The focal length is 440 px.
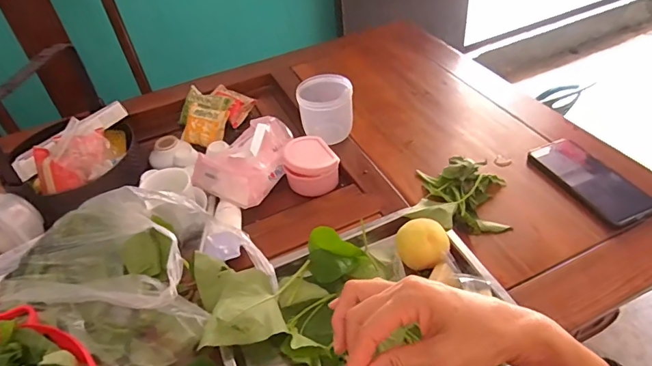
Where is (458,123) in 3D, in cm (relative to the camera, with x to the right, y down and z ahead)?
(22.7, -10.1, 75.8)

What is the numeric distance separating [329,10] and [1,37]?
101.0cm

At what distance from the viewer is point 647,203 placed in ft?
1.895

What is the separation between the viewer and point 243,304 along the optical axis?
1.629 ft

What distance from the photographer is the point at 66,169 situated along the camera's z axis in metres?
0.677

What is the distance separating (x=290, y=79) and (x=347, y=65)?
4.81 inches

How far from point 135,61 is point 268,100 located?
2.090 ft

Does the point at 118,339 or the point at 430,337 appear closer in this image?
the point at 430,337

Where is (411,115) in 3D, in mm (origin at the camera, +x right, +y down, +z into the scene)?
(153, -122, 797)

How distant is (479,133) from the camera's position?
2.381ft

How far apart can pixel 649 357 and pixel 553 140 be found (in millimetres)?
860

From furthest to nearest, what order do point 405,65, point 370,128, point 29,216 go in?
point 405,65 > point 370,128 > point 29,216

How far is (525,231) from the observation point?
58.3 centimetres

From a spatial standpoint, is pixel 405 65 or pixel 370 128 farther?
pixel 405 65

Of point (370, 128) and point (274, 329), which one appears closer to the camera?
point (274, 329)

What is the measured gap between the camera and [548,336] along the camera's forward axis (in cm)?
30.4

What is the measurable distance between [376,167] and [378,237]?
14.0 centimetres

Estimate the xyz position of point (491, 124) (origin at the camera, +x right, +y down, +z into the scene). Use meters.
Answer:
(0.276, -0.097, 0.739)

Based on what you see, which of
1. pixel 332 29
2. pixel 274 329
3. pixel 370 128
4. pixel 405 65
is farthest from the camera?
pixel 332 29

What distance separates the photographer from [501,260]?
550 mm

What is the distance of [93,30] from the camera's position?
1233 millimetres

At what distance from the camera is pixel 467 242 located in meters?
0.563

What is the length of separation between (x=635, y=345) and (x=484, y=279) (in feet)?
3.242
